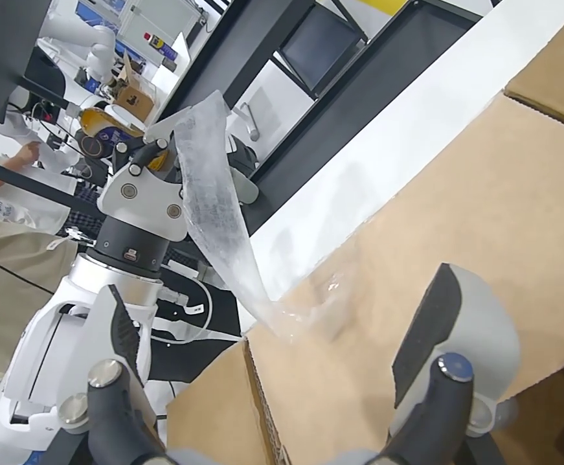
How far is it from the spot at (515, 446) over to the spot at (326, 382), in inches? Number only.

6.1

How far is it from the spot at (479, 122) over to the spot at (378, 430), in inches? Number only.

6.8

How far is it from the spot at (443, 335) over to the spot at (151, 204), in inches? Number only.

9.6

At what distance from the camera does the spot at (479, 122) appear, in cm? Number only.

16.7

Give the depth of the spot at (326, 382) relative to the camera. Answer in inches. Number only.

7.2

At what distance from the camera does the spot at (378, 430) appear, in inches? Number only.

6.0

